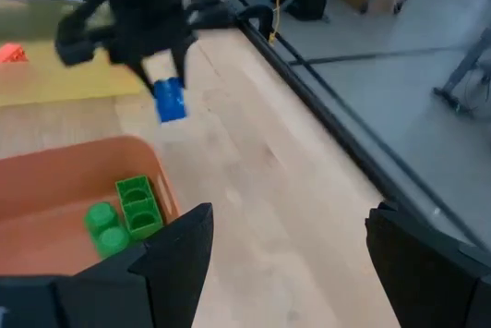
Question: I want to know the distance between the gripper fingertips and the orange tray @ (30, 193).
Answer: 0.29 m

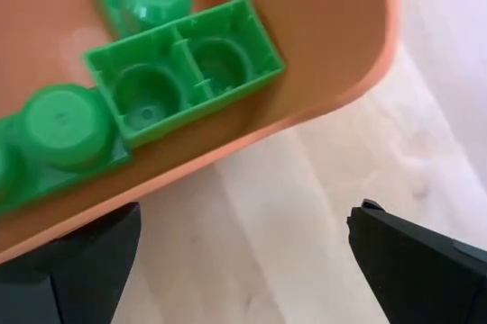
Question: I want to know the distance between the gripper fingertips and the orange tray @ (10, 45).
Answer: 0.12 m

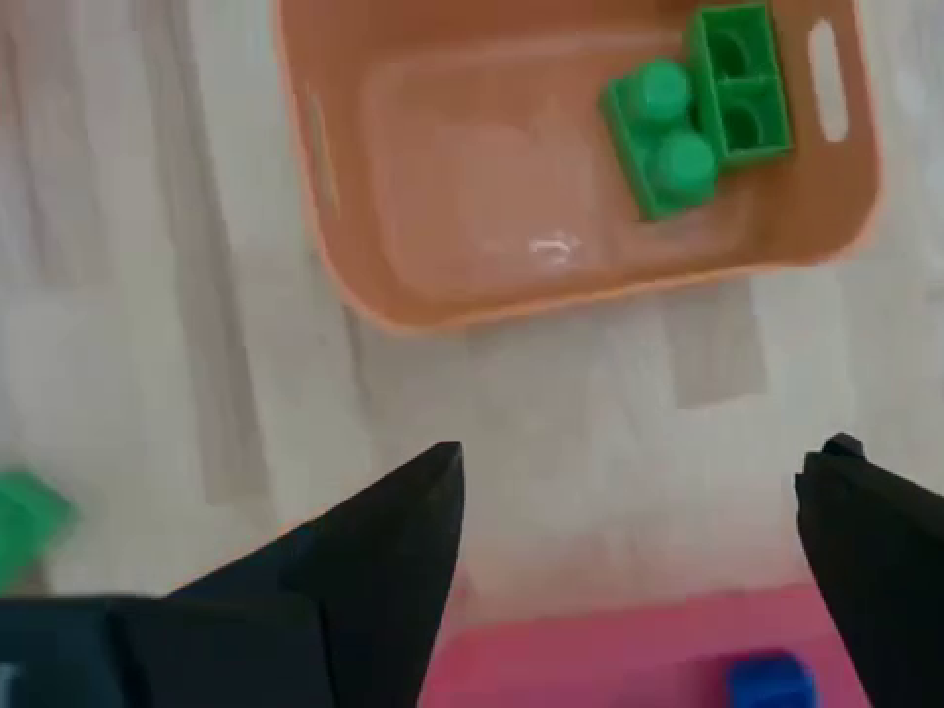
Question: I want to know the distance between the gripper fingertips and the blue block @ (767, 681).
Answer: 0.21 m

